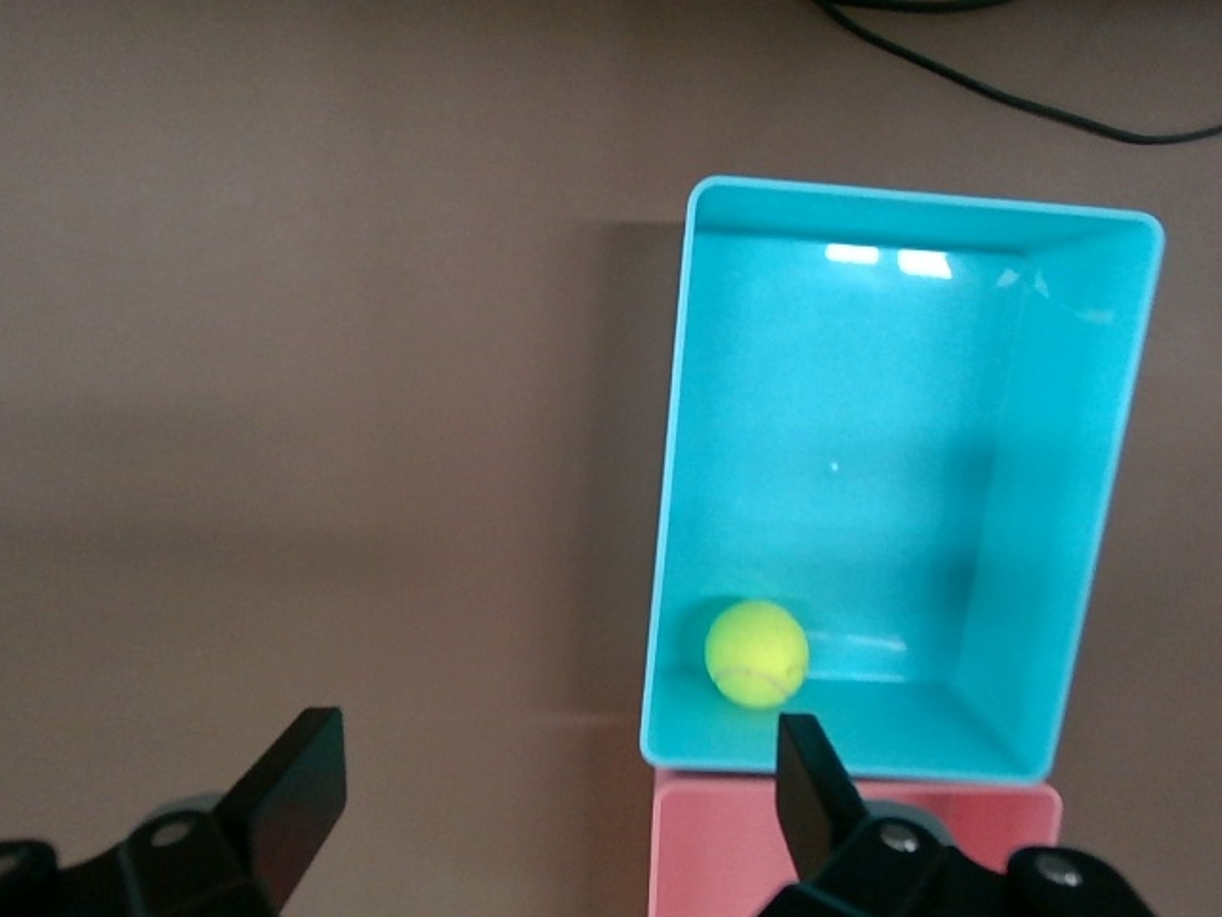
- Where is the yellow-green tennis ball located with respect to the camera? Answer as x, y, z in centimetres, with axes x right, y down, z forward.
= [8.6, 11.5, 45.1]
